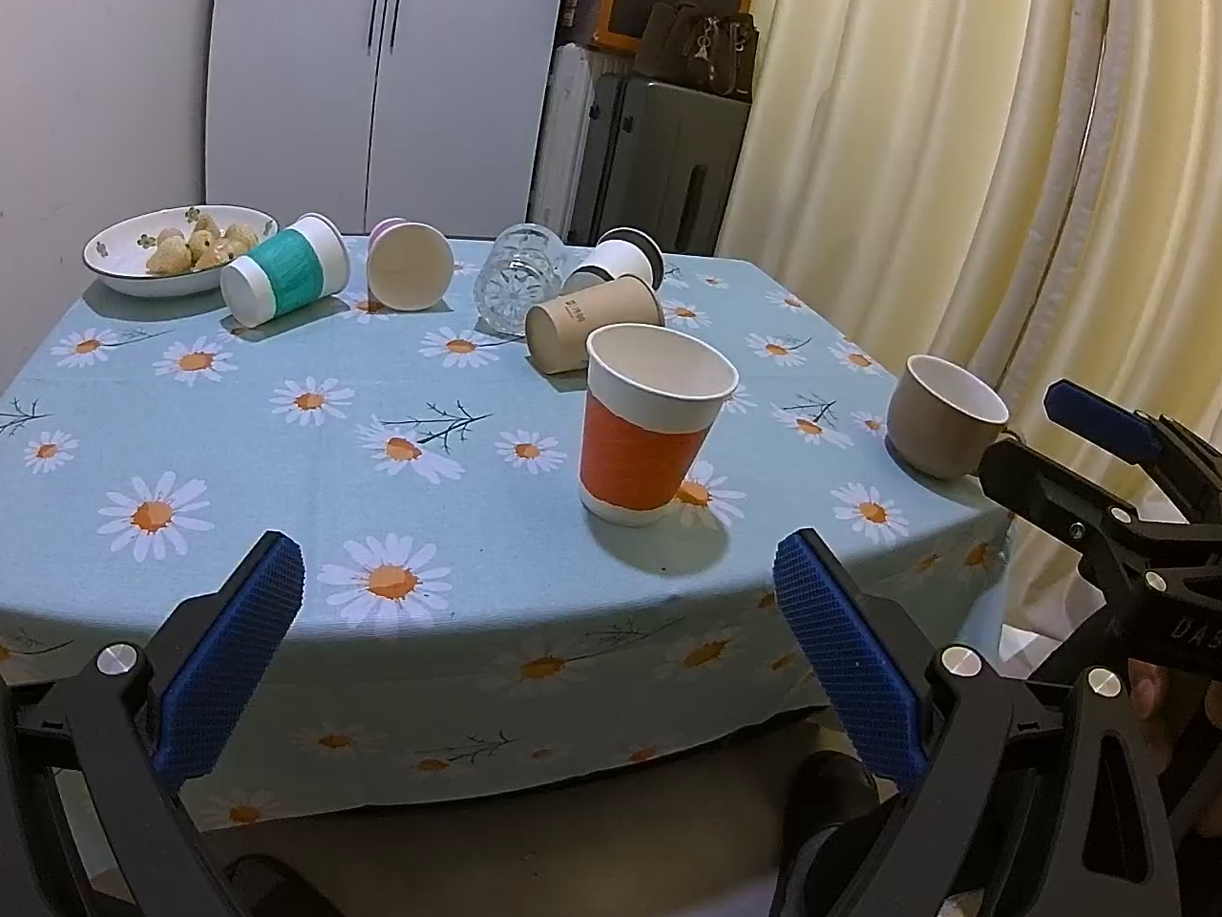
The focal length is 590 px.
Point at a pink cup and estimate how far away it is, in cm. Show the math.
Location: (409, 266)
Opposite edges: (404, 312), (415, 222)
Apparent size = sqrt((415 - 404)**2 + (312 - 222)**2) = 91 px
Physical size ~ 7.7 cm
Depth = focal length * physical size / apparent size = 590 * 7.7 / 91 = 49.9 cm
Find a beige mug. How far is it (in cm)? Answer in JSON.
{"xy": [946, 415], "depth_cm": 35.9}
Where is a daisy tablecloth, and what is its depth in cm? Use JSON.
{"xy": [235, 442], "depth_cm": 31.5}
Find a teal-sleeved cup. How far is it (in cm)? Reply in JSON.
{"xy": [284, 277], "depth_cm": 42.1}
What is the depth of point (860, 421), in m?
0.454
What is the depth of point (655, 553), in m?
0.299
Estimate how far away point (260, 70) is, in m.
1.373
